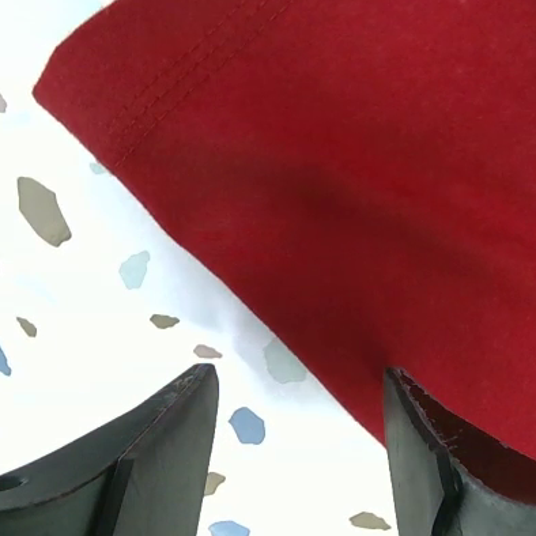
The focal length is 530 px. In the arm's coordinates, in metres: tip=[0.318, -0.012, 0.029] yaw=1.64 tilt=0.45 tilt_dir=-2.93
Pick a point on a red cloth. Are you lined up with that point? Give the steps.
Red cloth: pixel (464, 173)
Going straight down, the gripper lands at: (302, 354)
Gap right in the picture ≈ 0.042 m
Gap up in the picture ≈ 0.055 m
Picture right, in the arm's axes = (cos(yaw), sin(yaw)) = (cos(1.64), sin(1.64)) = (-0.069, 0.998)
Picture up, in the arm's axes = (-sin(yaw), cos(yaw)) = (-0.998, -0.069)
Move = gap right × picture right + gap up × picture up = 0.042 × (-0.069, 0.998) + 0.055 × (-0.998, -0.069) = (-0.058, 0.038) m
Target = tip + move = (0.318, -0.012) + (-0.058, 0.038) = (0.260, 0.026) m
Distance to move = √((-0.058)² + 0.038²) = 0.069 m
Lined up (within 0.02 m)? 0.069 ≥ 0.02, so no
